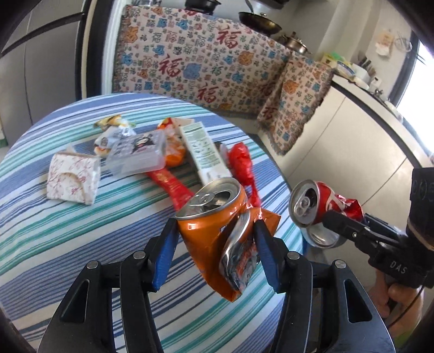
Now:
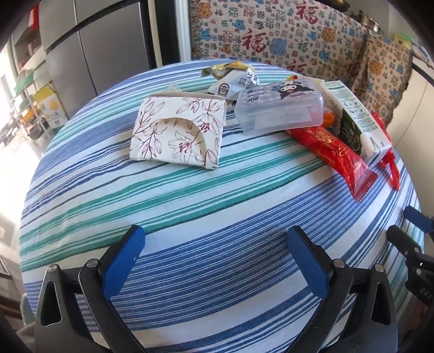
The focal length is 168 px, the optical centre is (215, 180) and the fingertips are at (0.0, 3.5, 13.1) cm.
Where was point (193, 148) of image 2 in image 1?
[78, 192]
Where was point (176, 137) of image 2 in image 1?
[70, 185]
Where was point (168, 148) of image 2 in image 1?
[66, 191]
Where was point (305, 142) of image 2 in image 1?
[155, 180]
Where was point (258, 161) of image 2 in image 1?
[119, 197]
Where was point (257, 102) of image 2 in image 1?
[118, 156]
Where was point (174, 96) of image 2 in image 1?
[69, 155]
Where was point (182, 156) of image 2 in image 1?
[73, 197]
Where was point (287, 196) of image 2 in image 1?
[132, 221]
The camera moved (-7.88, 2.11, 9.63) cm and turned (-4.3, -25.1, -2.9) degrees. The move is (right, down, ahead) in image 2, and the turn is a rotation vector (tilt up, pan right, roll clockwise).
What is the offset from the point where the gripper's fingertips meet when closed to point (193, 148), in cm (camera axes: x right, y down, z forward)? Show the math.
Match in image 1: (78, 192)
Lens distortion: too large to triangulate
Depth ≈ 14.3 cm
Right of the camera = (x - centre x) * depth / focal length = (193 - 215) * 14.3 / 168 = -1.9 cm
Down from the camera = (y - centre y) * depth / focal length = (148 - 180) * 14.3 / 168 = -2.7 cm
Offset = (right, down, depth) - fingertips = (-1.9, -2.7, 14.3) - (0.0, 3.5, 13.1) = (-1.9, -6.2, 1.2) cm
Between the fingers? no
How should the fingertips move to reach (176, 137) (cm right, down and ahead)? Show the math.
Match in image 1: (70, 185)
Lens distortion: noticeable, but triangulation still works here
Corrected for the turn = (70, 185) rotated by (4.3, 25.1, 2.9) degrees = (168, 168)
Shift in y = 168 - 137 = 31 px
Pixels from centre = 168 - 180 = -12 px
Depth = (focal length * move down - pixels from centre * move ahead) / shift = (168 * 2.11 - (-12) * 9.63) / 31 = (354.48 - (-115.56)) / 31 = 470.04 / 31 = 15.2 cm
Right of the camera ≈ -3.7 cm
Down from the camera ≈ -4.0 cm
Offset = (right, down, depth) - fingertips = (-3.7, -4.0, 15.2) - (0.0, 3.5, 13.1) = (-3.7, -7.5, 2.1) cm
Between the fingers? no
